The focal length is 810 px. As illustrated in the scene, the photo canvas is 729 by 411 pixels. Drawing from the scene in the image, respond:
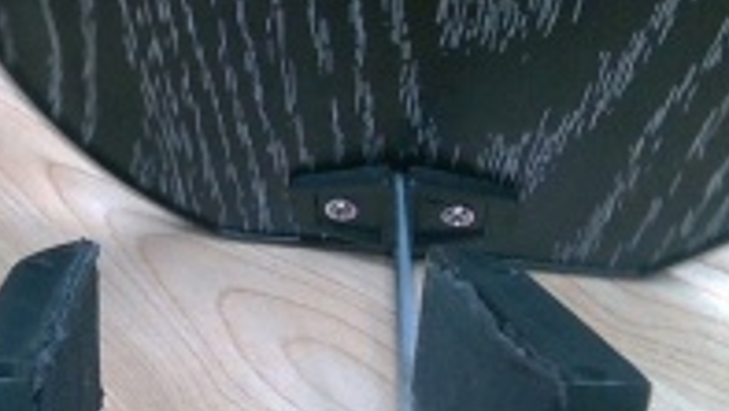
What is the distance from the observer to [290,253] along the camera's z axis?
0.646 ft

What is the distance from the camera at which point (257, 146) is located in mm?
174

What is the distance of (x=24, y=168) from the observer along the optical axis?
0.220 metres

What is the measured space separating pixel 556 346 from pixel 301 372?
95 millimetres

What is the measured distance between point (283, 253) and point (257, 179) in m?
0.024

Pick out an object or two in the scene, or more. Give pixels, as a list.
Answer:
- thin metal stand leg (408, 353)

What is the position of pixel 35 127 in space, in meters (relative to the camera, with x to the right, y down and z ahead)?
(-0.101, -0.025, 0.237)

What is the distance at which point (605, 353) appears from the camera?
81 mm

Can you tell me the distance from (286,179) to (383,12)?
47 millimetres

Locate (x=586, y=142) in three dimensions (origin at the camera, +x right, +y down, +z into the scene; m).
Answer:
(0.041, -0.011, 0.166)

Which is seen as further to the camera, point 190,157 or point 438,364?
point 190,157

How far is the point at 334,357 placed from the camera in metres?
0.172

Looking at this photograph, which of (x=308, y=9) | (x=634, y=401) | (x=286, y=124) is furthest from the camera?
(x=286, y=124)

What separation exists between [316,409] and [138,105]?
7.3 centimetres

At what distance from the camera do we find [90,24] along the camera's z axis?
0.150 m

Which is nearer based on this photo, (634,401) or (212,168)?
(634,401)

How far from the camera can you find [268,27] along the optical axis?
151 millimetres

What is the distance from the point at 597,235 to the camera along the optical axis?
185 mm
